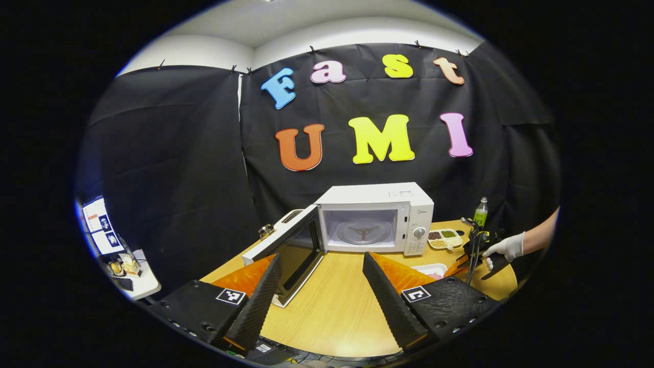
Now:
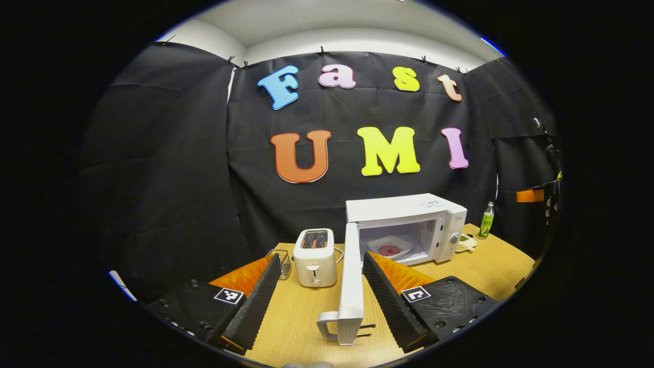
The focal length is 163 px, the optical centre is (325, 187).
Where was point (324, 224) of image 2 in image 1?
hidden
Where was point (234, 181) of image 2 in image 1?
[249, 170]
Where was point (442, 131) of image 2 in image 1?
[441, 116]
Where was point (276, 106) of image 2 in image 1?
[278, 106]
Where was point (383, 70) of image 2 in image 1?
[373, 60]
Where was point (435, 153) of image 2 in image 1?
[432, 140]
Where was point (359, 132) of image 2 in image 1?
[351, 122]
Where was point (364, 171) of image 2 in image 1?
[355, 160]
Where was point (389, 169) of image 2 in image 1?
[380, 157]
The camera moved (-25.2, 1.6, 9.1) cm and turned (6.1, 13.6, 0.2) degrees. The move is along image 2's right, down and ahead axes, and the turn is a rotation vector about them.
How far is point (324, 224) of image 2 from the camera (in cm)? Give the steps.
Match in image 1: hidden, so can't triangulate
Depth: about 83.7 cm
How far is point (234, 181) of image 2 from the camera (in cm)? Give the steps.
Match in image 1: (249, 170)
Lens distortion: too large to triangulate
Depth: about 81.1 cm
